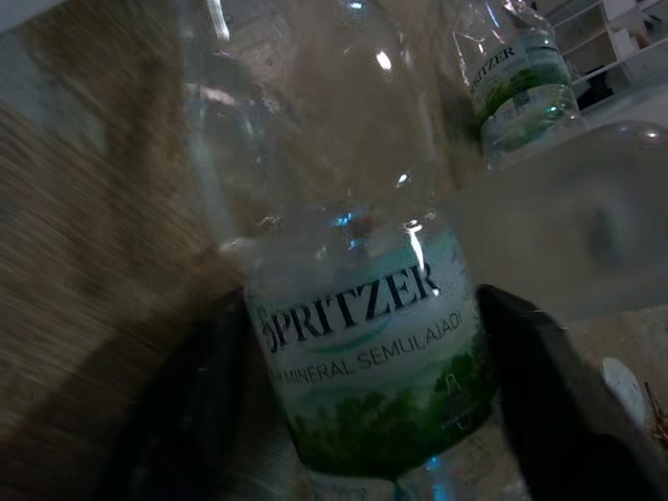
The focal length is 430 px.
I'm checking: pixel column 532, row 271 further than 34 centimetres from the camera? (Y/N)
N

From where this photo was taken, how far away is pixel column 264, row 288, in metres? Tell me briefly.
The distance between the lens and pixel column 264, row 288 is 0.089 metres.

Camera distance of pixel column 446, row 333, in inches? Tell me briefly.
In this image, the depth of pixel column 446, row 333 is roughly 3.3 inches.

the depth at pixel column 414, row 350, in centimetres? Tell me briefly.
Along the camera's viewing axis, pixel column 414, row 350 is 8.2 centimetres out.

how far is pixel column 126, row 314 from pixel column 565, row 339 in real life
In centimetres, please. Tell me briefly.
The 3D distance between pixel column 565, row 339 and pixel column 126, row 314 comes to 9.4 centimetres.

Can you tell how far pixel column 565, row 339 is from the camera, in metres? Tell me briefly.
From the viewpoint of this photo, pixel column 565, row 339 is 0.080 metres away.

